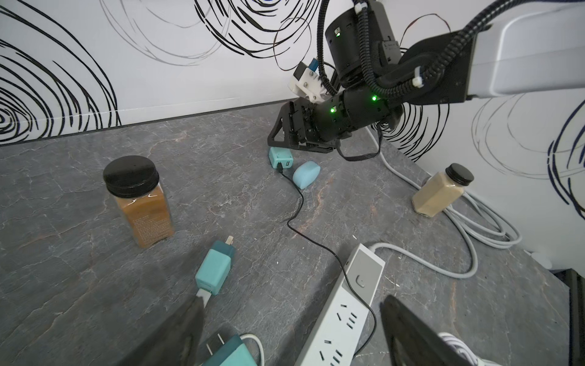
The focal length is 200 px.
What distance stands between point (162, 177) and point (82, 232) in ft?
0.373

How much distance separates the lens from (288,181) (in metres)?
0.392

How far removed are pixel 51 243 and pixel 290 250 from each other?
28.5 cm

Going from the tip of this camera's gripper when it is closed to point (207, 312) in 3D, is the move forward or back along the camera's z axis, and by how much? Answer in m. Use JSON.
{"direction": "forward", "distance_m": 0.138}

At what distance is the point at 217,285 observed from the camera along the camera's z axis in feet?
0.726

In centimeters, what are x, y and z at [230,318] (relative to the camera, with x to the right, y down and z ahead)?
(-6.9, 14.3, 23.5)

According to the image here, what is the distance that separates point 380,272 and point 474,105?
0.462 metres

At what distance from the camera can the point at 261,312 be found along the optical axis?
246 millimetres

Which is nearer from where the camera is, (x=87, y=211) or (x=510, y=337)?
(x=87, y=211)

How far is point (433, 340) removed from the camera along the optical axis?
0.065 metres

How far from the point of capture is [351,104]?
0.275m

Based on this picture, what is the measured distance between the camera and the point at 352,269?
27.7 centimetres

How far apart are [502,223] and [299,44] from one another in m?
0.642

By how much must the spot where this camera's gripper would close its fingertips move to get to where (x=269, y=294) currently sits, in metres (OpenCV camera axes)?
(-0.027, 0.080, 0.165)

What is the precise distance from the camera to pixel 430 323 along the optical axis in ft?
0.953

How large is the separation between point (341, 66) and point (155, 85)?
36.1cm

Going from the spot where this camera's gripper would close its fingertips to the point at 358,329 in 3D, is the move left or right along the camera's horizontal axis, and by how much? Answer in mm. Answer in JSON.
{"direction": "right", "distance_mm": 77}

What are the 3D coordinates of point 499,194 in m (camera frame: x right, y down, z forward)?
(0.502, 0.019, 0.490)

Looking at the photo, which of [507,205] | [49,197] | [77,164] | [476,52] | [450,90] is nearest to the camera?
[476,52]

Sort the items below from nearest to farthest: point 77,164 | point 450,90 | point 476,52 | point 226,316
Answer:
point 476,52 < point 450,90 < point 226,316 < point 77,164

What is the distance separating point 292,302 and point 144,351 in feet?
0.737

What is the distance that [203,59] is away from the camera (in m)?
0.425

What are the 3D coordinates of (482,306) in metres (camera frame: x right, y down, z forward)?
(0.311, 0.183, 0.330)

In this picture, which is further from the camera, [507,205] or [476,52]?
[507,205]

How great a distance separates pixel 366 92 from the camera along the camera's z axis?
0.854 ft

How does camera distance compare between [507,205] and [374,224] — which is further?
[507,205]

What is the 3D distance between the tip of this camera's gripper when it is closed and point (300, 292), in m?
0.195
